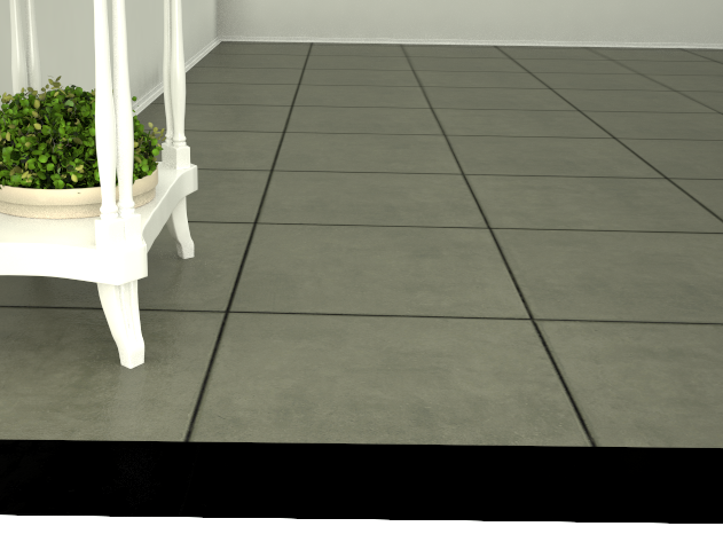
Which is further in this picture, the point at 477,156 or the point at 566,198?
the point at 477,156

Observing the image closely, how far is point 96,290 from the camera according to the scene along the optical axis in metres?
2.04

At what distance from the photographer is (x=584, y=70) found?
550cm

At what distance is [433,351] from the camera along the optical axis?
180 cm

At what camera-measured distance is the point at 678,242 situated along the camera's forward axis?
2.47 meters

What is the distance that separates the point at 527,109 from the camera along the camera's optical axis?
14.0ft

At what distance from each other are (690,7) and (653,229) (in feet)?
15.0

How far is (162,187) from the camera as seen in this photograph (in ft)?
6.58

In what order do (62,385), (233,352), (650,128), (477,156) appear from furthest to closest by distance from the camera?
(650,128) → (477,156) → (233,352) → (62,385)

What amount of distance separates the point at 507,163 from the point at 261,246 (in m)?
1.19

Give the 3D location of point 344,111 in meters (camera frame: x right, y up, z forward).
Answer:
(-0.07, 0.65, 4.11)

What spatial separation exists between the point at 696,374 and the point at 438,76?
11.9ft

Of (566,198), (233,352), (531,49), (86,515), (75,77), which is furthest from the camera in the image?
(531,49)

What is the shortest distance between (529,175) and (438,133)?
0.69 meters

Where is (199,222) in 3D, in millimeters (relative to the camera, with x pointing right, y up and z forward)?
(-406, 121, 2524)

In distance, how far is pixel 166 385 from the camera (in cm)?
163

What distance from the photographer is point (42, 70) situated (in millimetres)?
2769

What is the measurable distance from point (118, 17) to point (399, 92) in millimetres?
3185

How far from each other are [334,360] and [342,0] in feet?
17.0

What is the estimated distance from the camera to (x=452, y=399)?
1621 mm

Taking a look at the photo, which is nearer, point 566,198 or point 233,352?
point 233,352

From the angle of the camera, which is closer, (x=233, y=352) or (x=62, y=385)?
(x=62, y=385)

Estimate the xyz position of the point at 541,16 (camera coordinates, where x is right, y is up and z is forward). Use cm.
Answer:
(118, 167, 662)
